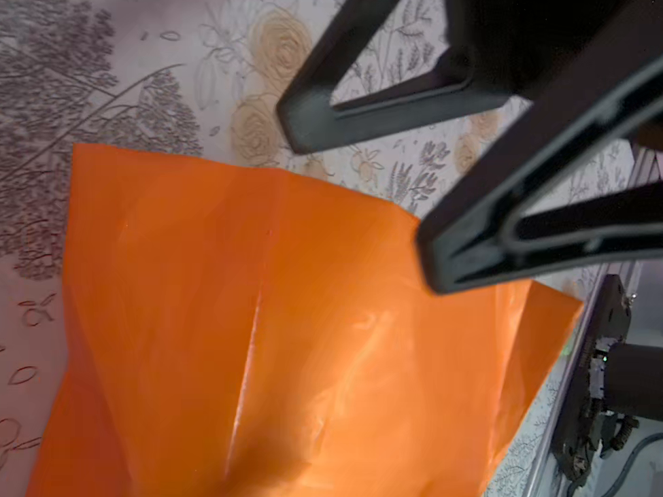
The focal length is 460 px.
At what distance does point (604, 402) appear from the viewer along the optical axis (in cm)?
44.9

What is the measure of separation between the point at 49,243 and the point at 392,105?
0.382 ft

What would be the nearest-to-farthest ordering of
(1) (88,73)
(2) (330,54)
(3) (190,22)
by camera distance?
(2) (330,54) < (1) (88,73) < (3) (190,22)

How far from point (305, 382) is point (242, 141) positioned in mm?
125

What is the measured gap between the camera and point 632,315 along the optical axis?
53.7cm

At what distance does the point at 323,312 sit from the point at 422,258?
0.024 meters

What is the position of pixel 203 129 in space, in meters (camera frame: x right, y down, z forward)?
(-0.053, -0.044, 0.182)

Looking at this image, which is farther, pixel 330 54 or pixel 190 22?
pixel 190 22

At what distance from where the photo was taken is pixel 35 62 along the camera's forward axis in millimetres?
139

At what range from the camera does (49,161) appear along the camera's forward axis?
14.1 centimetres

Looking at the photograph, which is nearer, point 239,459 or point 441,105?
point 239,459

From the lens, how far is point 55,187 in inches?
5.56

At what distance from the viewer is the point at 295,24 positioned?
0.217 m

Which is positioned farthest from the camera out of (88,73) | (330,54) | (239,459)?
(88,73)

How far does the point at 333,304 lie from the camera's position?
0.329 ft

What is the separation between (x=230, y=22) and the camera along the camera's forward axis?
0.193 metres

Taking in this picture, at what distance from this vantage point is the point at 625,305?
507 mm

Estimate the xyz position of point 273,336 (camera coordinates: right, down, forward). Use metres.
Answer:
(-0.012, 0.017, 0.092)

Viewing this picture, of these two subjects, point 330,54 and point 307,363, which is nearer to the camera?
point 307,363

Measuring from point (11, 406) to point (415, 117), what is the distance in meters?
0.153

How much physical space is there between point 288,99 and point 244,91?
0.246 feet

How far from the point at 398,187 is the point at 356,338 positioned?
174mm

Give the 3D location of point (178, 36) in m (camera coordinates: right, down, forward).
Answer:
(-0.060, -0.077, 0.175)
